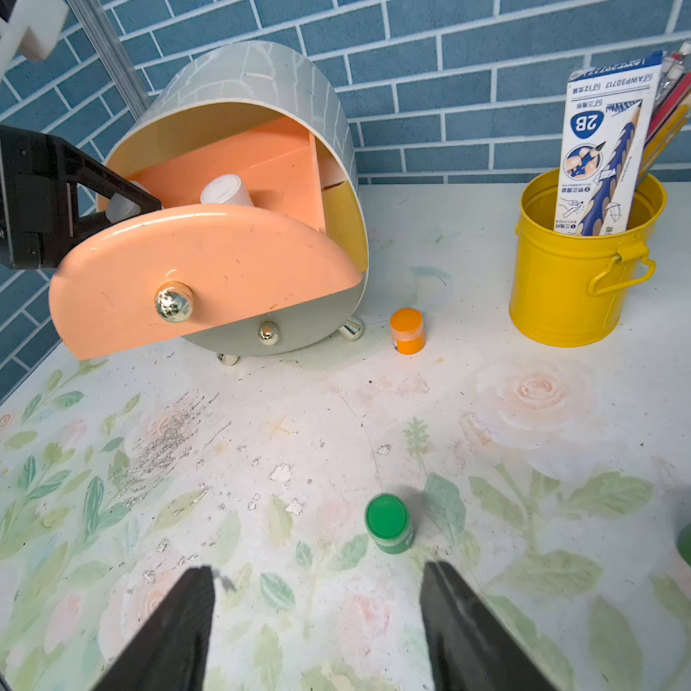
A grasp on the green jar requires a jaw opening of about 3.3 cm.
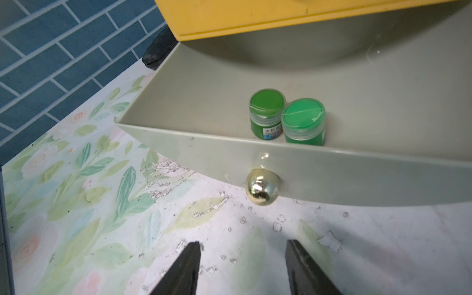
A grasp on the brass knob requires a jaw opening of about 2.2 cm.
